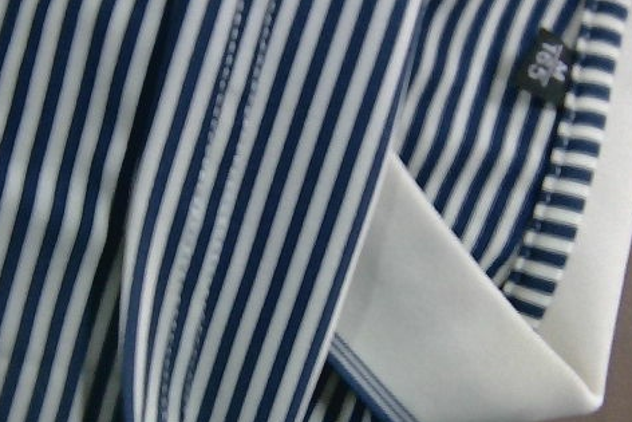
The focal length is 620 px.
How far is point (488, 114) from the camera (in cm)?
14.6
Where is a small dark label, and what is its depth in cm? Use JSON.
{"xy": [545, 67], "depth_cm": 14.4}
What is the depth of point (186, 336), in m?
0.133
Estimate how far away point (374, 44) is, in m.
0.128
